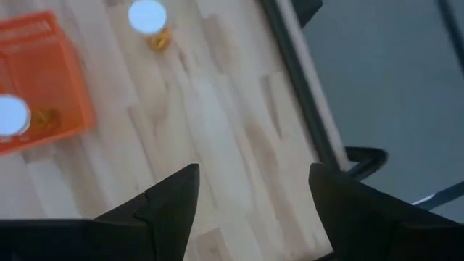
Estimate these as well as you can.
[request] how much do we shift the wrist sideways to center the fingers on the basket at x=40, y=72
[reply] Probably 28.3 cm left.
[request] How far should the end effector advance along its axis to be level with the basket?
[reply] 24.2 cm or so.
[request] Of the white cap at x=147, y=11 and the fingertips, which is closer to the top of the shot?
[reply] The white cap at x=147, y=11 is closer to the top edge than the fingertips.
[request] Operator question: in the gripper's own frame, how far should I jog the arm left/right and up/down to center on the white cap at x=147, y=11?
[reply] The gripper should go 11.5 cm left and 9.4 cm up.
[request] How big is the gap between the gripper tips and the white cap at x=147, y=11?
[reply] That's about 26.8 cm.
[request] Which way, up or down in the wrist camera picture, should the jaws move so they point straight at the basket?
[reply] Move the hand up.
